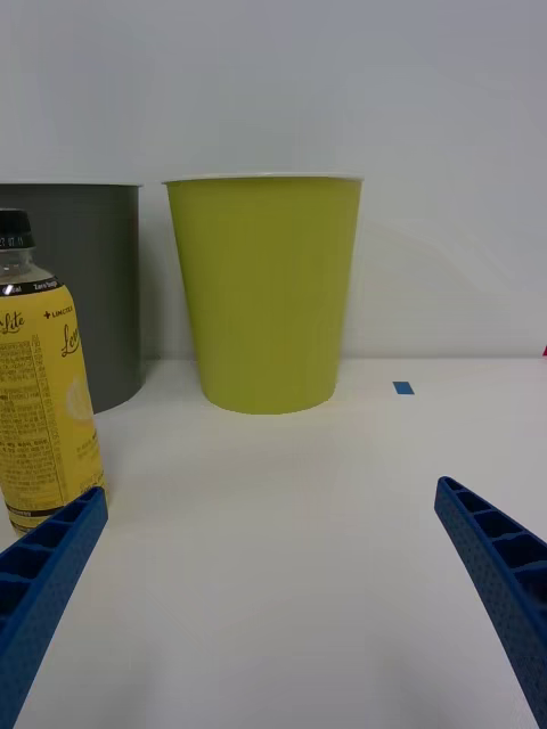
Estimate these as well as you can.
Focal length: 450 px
The gray bin seen at (94, 242) is the target. Which way does the light green bin seen at (267, 285) have to move in the image to reach it, right or left? left
The gray bin seen at (94, 242) is staying where it is; to get the yellow bottle there, must it go farther from the camera or closer to it? farther
Moving the light green bin seen at (267, 285) toward the yellow bottle: is that a move to the left or to the right in this view? left
width of the light green bin seen at (267, 285) more than 3 inches? yep
